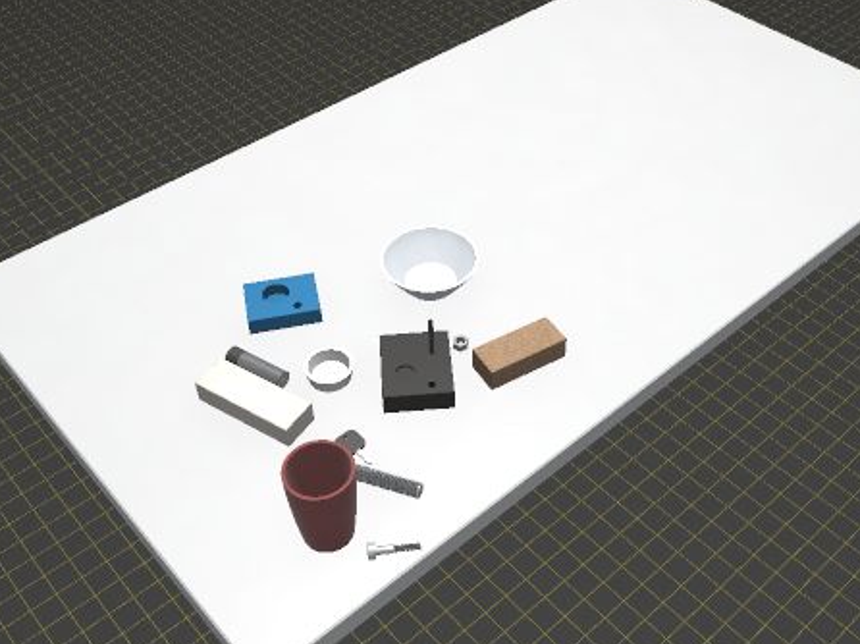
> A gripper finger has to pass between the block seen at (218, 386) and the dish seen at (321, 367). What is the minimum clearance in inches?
1.2
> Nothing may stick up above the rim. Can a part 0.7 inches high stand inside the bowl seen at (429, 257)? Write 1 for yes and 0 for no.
1
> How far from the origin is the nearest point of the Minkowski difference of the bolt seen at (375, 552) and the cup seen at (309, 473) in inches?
0.7
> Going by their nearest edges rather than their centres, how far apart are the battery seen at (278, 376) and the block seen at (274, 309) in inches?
1.3
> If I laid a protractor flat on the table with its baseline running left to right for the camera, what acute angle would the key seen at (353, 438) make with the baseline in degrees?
50
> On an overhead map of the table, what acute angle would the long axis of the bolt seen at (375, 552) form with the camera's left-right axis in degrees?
5
